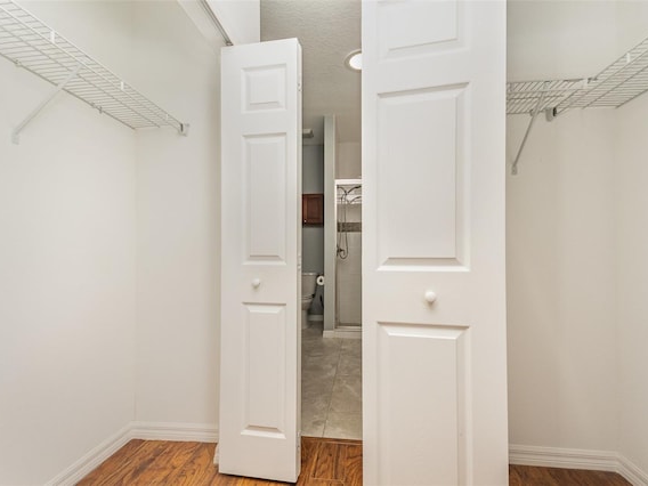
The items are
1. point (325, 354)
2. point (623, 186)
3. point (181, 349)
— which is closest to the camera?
point (623, 186)

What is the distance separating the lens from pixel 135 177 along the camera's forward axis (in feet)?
5.60

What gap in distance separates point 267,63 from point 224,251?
35.9 inches

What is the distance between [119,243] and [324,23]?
178cm

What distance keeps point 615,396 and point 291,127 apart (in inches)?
78.4

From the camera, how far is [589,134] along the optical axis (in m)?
1.39

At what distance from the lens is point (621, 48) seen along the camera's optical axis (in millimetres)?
1340

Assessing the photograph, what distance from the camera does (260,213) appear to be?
4.62ft

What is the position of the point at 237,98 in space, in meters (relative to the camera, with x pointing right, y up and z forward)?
(-0.41, 0.69, 1.42)

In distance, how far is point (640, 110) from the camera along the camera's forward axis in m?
1.24

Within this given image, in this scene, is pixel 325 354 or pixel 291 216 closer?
pixel 291 216

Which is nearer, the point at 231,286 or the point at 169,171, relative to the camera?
the point at 231,286

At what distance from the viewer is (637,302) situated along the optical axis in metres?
1.26

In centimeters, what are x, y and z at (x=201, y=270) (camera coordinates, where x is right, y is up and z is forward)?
(-68, -16, 166)

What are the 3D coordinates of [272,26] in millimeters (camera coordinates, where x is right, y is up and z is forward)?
(-321, 1344, 1836)

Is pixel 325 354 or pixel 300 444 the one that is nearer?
pixel 300 444

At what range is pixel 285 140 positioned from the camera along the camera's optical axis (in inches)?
54.4

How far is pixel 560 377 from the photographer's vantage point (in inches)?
55.3

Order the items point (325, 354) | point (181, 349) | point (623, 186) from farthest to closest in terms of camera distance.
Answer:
point (325, 354) → point (181, 349) → point (623, 186)

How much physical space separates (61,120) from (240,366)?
134 cm

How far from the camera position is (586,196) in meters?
1.39

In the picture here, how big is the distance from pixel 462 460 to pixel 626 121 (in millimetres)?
1622

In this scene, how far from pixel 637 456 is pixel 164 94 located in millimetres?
2935
